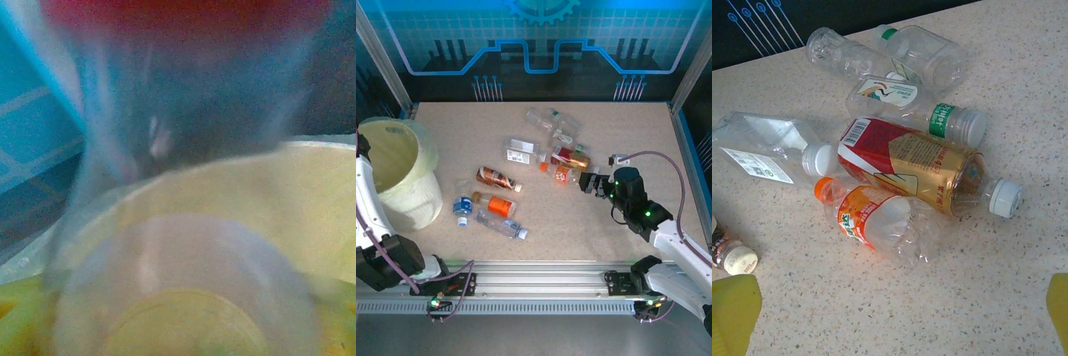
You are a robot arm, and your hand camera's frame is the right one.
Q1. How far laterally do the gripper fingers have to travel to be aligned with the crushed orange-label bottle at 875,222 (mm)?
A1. left by 21

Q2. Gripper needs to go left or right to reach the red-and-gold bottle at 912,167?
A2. right

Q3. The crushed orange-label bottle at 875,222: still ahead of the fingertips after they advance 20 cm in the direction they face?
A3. No.

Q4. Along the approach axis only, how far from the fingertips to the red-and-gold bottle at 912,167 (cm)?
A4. 16.9

